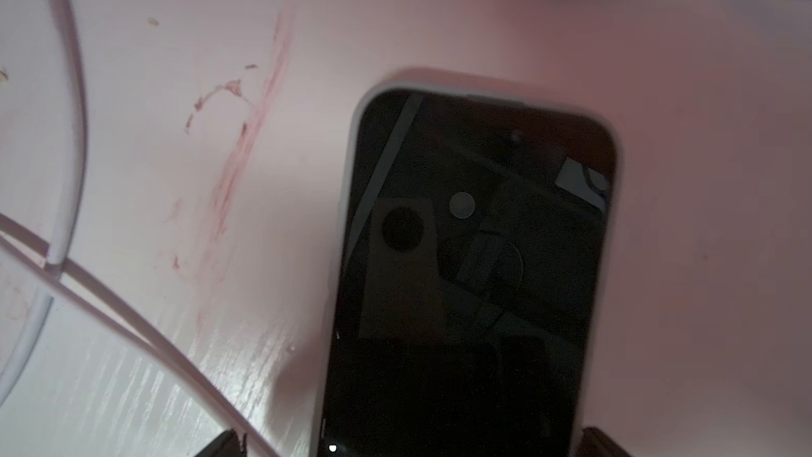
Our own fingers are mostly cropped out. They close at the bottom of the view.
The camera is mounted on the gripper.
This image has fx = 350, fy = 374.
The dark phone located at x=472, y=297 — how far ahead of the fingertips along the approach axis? 2.2 centimeters.
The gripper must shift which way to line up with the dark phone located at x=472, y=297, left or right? Right.
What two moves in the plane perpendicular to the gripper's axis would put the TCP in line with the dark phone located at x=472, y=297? 1.9 centimeters right / 3.2 centimeters up.
